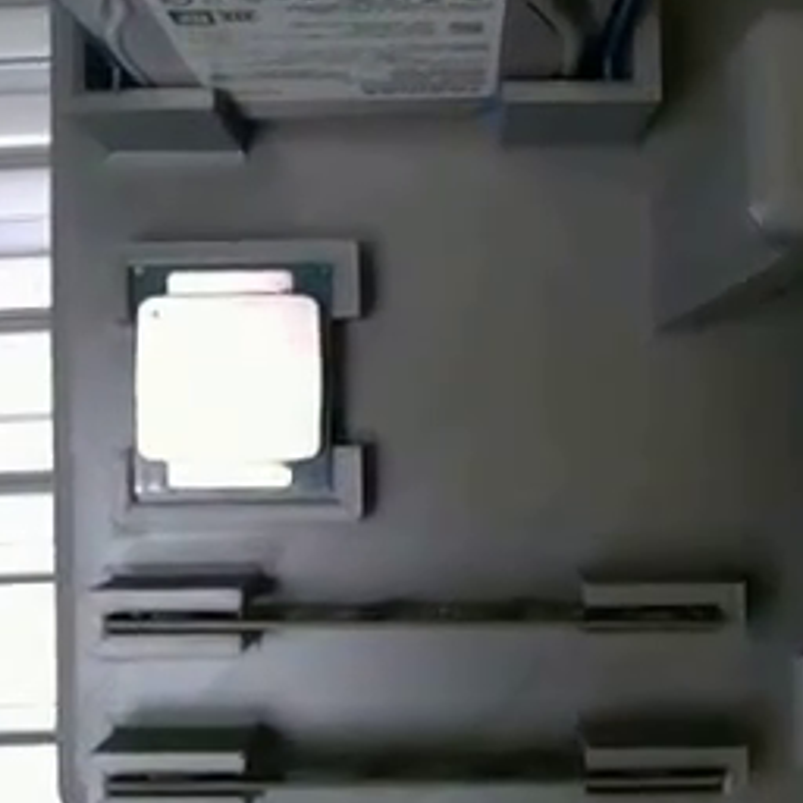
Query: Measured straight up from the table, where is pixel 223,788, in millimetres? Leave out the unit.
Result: 33
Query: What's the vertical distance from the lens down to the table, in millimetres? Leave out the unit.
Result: 301
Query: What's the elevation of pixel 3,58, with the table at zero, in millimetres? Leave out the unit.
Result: 0
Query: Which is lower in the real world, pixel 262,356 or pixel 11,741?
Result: pixel 11,741
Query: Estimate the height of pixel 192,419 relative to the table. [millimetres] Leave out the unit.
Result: 23
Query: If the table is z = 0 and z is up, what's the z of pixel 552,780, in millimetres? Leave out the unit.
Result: 19
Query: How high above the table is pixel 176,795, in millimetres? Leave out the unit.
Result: 30
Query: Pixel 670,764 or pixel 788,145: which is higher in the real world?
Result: pixel 788,145
